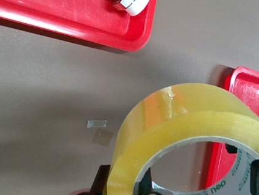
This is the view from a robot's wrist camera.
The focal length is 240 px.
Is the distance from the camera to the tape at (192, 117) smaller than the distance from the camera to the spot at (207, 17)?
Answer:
Yes.
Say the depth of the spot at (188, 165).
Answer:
Approximately 50.3 cm.
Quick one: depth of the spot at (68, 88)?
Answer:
Approximately 33.1 cm.
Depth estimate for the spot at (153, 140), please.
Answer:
Approximately 12.6 cm.
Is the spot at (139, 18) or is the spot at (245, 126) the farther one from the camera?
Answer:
The spot at (139, 18).
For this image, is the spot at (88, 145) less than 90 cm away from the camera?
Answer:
Yes.
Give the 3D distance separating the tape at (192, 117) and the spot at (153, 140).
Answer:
Approximately 2.4 cm.
